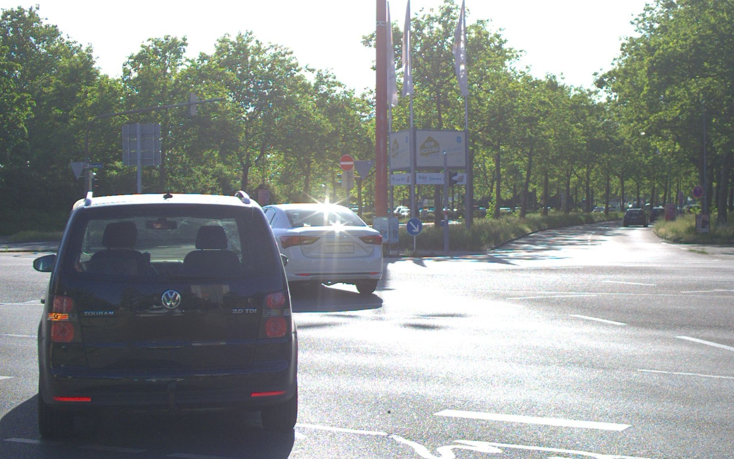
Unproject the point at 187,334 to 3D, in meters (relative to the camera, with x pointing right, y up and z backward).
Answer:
(-1.08, -0.63, -8.38)

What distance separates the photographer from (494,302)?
20.5 metres

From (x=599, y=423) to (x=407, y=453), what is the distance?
186 centimetres

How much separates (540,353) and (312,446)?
5334 mm

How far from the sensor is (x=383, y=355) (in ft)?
45.6

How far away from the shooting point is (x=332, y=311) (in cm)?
1926

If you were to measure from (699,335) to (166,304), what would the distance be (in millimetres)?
9052

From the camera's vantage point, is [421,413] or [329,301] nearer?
[421,413]

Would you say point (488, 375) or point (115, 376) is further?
point (488, 375)

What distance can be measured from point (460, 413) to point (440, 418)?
0.75 ft

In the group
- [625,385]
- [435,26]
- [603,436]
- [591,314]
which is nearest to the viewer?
[603,436]

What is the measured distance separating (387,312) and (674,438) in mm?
10088

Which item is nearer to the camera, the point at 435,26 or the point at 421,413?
the point at 421,413

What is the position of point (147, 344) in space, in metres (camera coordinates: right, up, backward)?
(-1.33, -0.69, -8.39)

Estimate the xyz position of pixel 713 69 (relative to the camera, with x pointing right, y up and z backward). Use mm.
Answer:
(14690, 6741, -58771)

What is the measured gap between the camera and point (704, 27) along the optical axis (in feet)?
190

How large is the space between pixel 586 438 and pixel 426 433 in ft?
3.57

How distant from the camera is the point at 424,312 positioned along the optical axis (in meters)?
19.1

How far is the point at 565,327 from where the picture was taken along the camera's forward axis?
1692cm

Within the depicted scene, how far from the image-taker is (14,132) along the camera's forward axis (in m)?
73.0

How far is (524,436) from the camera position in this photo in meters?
9.21

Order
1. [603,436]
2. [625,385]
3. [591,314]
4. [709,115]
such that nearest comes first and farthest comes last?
[603,436]
[625,385]
[591,314]
[709,115]

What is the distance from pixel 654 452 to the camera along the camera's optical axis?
29.0 feet
